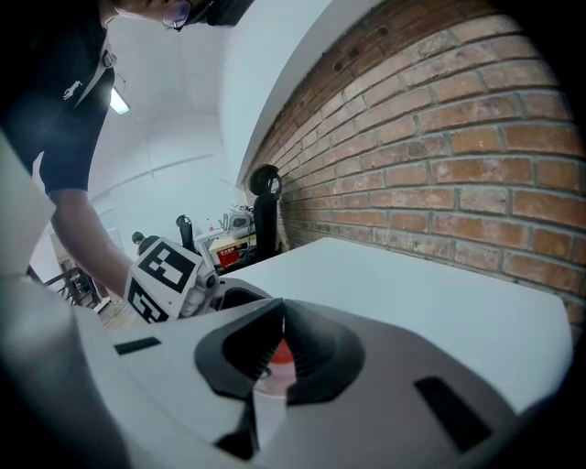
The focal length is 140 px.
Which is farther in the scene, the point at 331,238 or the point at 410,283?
the point at 331,238

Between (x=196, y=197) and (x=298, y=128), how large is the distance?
205.3cm

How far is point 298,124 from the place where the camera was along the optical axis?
0.546 meters

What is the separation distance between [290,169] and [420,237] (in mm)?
686

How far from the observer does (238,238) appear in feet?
3.559

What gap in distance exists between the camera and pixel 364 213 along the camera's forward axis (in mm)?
419

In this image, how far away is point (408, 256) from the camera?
1.018 feet

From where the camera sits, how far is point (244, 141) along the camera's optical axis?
0.902 m

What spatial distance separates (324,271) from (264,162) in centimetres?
102.0

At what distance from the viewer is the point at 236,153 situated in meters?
1.273

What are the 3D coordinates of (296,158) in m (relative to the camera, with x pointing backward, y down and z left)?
(-0.667, -0.384, -0.028)

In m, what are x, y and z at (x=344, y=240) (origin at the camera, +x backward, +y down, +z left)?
(-0.538, 0.029, -0.217)

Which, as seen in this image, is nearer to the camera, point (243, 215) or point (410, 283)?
point (410, 283)

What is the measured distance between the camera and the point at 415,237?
0.290m

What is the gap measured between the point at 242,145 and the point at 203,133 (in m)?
1.716

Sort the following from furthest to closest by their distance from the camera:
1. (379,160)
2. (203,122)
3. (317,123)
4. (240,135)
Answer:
(203,122) → (240,135) → (317,123) → (379,160)

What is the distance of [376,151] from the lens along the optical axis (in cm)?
31.4
